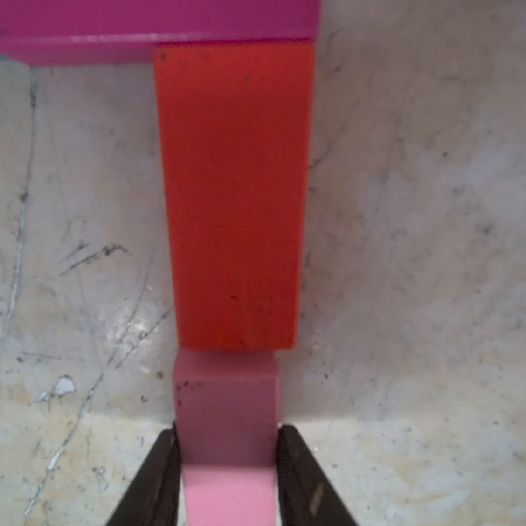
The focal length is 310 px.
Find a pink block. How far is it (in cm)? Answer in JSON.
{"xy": [226, 383], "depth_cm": 8.1}
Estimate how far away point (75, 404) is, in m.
0.106
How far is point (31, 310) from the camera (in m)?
0.094
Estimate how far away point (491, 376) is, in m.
0.099
